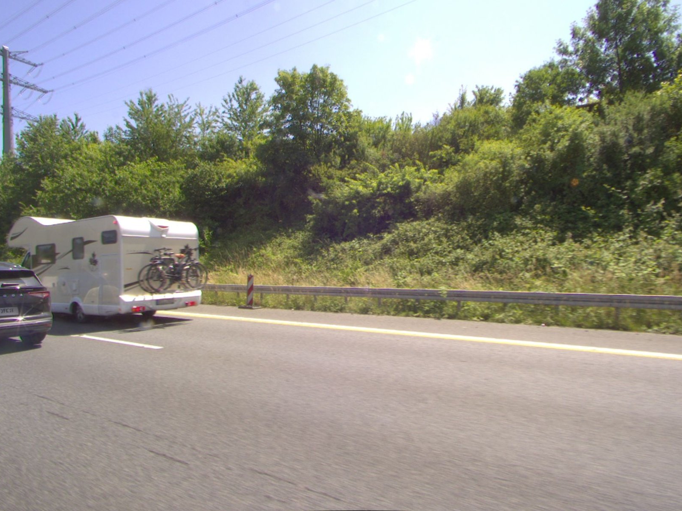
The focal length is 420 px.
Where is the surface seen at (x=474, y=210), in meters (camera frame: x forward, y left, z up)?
(17.72, -5.71, 1.86)

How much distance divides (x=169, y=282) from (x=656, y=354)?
10.7 meters

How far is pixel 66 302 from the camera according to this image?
12.0 metres

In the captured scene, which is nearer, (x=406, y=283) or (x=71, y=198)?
(x=406, y=283)

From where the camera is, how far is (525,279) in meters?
13.2

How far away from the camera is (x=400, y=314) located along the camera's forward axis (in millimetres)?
12789

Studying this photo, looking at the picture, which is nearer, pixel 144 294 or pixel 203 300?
pixel 144 294

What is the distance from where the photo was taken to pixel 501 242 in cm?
1534

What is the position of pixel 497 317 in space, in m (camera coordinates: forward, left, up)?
(11.07, -4.21, -1.61)

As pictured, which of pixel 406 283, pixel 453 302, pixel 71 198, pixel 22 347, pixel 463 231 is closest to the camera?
pixel 22 347

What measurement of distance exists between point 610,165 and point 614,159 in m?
0.25

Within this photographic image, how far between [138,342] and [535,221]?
13737 mm

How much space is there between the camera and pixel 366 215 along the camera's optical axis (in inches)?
791

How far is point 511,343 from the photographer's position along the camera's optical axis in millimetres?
7919

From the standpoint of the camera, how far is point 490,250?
15254 mm

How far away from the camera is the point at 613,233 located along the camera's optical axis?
13466mm

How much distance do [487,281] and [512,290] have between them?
2139 mm

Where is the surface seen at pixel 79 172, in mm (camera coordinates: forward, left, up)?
(30437, 18452, 5639)

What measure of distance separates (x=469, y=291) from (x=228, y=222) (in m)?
20.6

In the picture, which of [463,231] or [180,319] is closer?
[180,319]

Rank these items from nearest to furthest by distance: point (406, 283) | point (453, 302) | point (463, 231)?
point (453, 302) → point (406, 283) → point (463, 231)

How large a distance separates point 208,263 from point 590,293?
397 inches

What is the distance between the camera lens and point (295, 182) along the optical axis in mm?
26597
